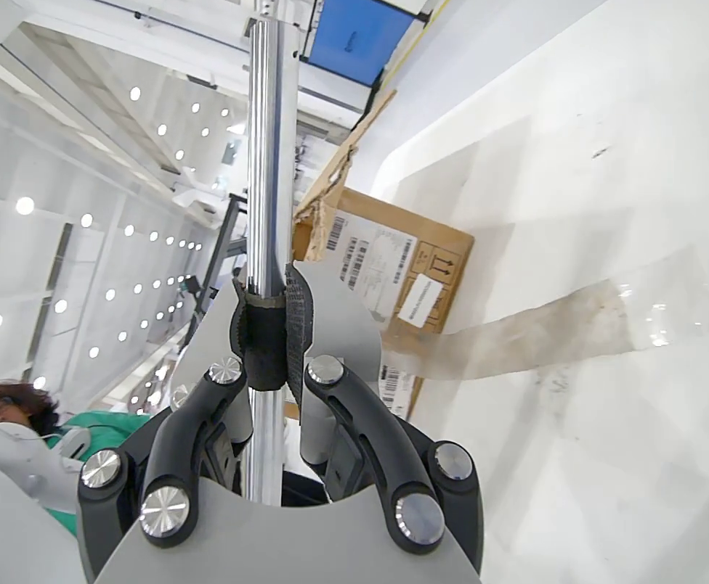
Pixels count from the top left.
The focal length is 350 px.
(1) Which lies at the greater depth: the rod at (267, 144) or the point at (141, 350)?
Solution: That would be the point at (141, 350).
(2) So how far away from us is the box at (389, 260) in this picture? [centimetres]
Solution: The box at (389, 260) sits about 34.8 centimetres away.
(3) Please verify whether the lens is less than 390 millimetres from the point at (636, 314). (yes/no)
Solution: yes
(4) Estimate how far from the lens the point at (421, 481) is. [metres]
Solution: Roughly 0.067 metres.
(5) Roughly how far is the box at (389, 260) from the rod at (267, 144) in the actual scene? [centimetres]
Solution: 25.0 centimetres
